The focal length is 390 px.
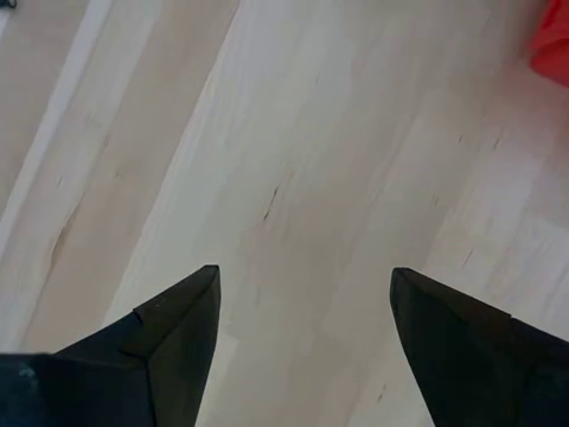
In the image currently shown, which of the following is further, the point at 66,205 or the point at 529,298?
the point at 529,298

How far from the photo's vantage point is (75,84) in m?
0.253

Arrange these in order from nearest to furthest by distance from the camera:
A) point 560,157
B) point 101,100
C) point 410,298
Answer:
1. point 410,298
2. point 101,100
3. point 560,157

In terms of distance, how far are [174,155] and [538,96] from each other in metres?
0.253

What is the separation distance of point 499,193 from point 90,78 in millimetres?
292

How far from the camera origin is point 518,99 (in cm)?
27.3

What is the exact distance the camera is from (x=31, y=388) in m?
0.034

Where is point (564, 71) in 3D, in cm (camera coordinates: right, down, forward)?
(17.7, -9.0, 25.4)

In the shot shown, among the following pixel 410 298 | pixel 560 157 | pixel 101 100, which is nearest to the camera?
pixel 410 298

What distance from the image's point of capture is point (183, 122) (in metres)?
0.259

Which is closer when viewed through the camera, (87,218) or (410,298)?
(410,298)

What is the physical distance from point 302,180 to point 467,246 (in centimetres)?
12.3

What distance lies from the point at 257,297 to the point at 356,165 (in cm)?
11.3

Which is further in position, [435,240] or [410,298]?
[435,240]

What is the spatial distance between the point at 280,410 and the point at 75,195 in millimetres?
209

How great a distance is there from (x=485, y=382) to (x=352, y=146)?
214mm

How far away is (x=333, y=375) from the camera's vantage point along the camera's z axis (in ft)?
0.892

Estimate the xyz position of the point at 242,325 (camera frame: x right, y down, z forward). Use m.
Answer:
(-0.030, 0.078, 0.267)

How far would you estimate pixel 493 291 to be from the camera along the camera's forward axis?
0.277 metres

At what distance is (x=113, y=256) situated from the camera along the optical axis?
25.9 cm

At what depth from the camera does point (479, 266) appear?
275mm

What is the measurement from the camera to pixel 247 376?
0.268 meters

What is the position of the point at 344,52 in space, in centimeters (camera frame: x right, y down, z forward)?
(4.0, -10.9, 26.4)
